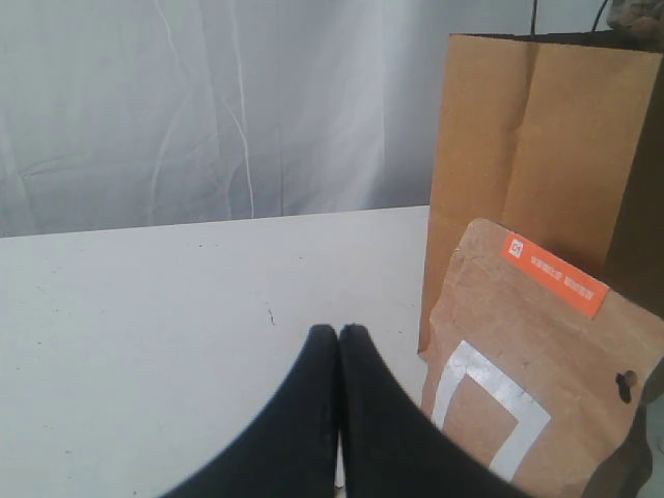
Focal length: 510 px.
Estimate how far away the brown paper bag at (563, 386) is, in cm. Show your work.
True size ≈ 12.1 cm
Endpoints: (433, 310), (644, 434)
Apparent size = √((644 - 433)² + (434 - 310)²) = 245 px
Depth = focal length · true size / apparent size = 510 · 12.1 / 245 = 25.2 cm
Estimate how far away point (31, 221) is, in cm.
77.5
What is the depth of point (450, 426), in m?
0.285
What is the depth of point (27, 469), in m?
0.339
